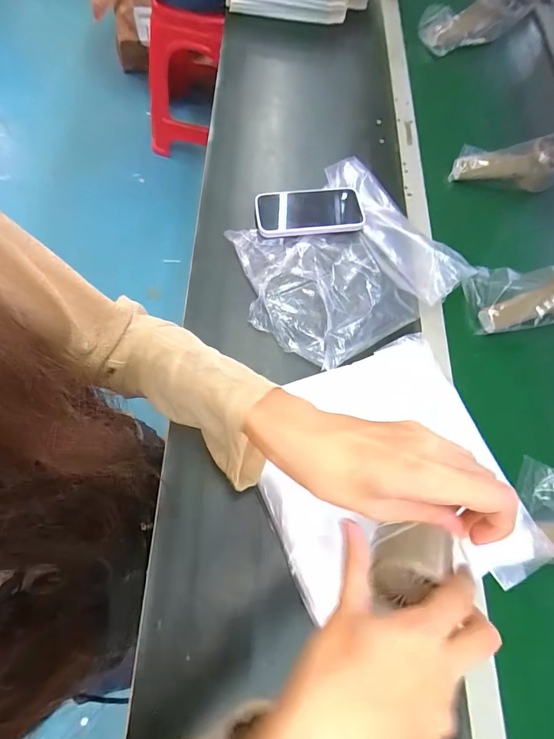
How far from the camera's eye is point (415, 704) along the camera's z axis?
0.203 m

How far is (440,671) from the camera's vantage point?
211 mm

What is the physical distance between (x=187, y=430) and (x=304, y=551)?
0.165 meters

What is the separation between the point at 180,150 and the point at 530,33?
3.763ft

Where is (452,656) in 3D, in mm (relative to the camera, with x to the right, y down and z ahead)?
(98, 161, 219)

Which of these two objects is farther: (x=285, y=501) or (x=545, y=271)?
(x=545, y=271)

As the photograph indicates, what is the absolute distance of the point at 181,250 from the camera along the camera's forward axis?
1757 mm

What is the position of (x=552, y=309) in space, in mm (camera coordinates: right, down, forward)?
(340, -75, 488)

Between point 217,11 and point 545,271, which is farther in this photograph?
point 217,11

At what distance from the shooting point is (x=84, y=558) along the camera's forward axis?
276 millimetres

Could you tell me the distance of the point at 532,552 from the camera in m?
0.384

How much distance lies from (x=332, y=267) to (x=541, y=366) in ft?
0.947

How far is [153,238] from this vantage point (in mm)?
1755

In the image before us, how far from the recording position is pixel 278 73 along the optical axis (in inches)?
25.95

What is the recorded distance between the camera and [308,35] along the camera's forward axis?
0.695 metres

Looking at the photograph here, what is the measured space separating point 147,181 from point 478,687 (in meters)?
1.794

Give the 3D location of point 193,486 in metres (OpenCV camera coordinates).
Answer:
(-0.092, 0.128, 0.411)

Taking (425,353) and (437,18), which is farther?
(437,18)

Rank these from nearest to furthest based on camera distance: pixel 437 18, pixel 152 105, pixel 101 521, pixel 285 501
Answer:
pixel 101 521 → pixel 285 501 → pixel 437 18 → pixel 152 105

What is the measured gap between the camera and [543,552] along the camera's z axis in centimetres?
38.4

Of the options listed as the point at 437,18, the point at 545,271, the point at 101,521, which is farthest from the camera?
the point at 437,18

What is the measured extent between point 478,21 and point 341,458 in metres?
0.894

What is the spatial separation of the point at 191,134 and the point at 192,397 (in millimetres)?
1441
